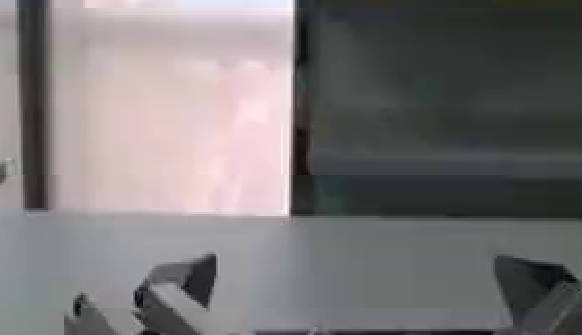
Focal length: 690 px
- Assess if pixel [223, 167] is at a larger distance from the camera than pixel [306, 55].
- yes
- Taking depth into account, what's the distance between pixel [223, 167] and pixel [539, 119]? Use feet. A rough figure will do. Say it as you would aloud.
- three feet
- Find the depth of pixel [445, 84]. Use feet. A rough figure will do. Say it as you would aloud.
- five feet
